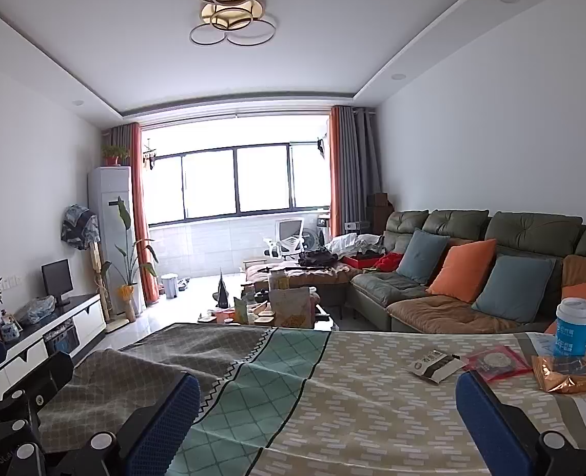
Find the distance between the wrapper @ <436, 365> and the camera. Measure in cm. Round it. 31 centimetres
Find the distance between the red packet @ <498, 362> and the camera. Measure in cm. Round it. 29 centimetres
Find the distance between the upright cup @ <575, 326> and the camera. Measure in cm. Round it. 25 centimetres
Find the distance between point <508, 154> and the camera. Measure in cm. Round it. 170 centimetres
Find the distance between the gold packet @ <572, 375> and the camera. Measure in cm. Round it. 21 centimetres
Find the distance between point <262, 140> and the camera. Measure in cm. Round it. 504 centimetres
